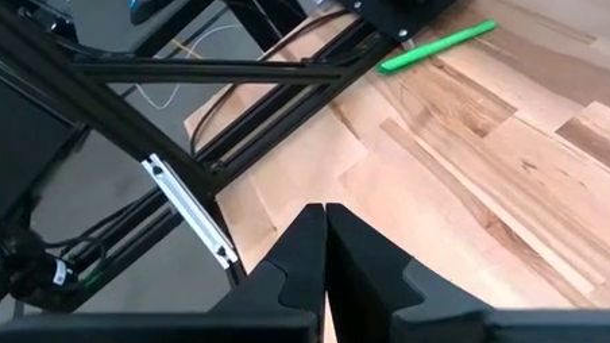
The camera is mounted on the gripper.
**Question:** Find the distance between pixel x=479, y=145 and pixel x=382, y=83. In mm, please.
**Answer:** Around 151 millimeters

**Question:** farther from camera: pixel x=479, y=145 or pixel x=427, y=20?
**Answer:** Pixel x=427, y=20

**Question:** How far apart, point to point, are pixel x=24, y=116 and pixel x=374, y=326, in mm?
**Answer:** Around 3131 millimeters

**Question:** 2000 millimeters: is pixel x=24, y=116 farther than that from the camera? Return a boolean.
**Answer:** True

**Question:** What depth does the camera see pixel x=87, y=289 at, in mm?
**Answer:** Around 580 millimeters

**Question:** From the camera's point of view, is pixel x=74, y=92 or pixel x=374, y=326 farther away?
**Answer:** Pixel x=74, y=92

